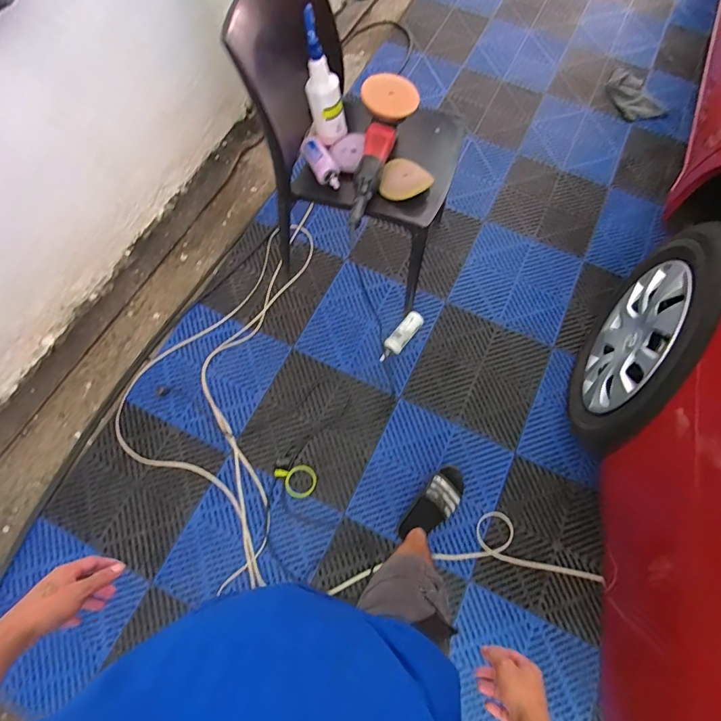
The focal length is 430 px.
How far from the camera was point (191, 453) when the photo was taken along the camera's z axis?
4.349ft

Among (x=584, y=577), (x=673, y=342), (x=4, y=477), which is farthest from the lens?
(x=4, y=477)

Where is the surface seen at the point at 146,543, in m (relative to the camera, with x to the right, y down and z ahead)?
(-0.610, 0.521, 1.225)

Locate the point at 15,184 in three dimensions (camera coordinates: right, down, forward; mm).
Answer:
(-986, -503, 1228)

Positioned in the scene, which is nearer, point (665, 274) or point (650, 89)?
point (665, 274)

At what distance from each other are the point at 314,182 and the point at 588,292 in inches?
40.85

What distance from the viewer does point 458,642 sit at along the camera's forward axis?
1136mm

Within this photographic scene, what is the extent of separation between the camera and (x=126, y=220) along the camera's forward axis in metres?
1.552

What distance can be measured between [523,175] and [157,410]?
1618mm

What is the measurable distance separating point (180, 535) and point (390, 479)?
2.057 feet

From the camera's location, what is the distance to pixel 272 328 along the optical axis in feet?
4.874

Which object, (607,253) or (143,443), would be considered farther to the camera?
(607,253)

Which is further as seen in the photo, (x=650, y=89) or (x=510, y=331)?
(x=650, y=89)

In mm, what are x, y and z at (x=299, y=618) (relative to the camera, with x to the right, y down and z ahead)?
(-46, 197, 328)

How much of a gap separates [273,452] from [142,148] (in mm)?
1162

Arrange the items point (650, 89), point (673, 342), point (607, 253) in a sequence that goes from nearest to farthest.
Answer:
point (673, 342)
point (607, 253)
point (650, 89)

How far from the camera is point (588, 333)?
1.430 m

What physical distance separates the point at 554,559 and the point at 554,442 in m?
0.334

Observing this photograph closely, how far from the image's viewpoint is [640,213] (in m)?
1.644

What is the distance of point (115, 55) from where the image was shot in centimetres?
132.5

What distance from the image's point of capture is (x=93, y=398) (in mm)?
1409

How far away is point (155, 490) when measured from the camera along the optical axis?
1.279m

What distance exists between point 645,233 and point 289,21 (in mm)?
1402
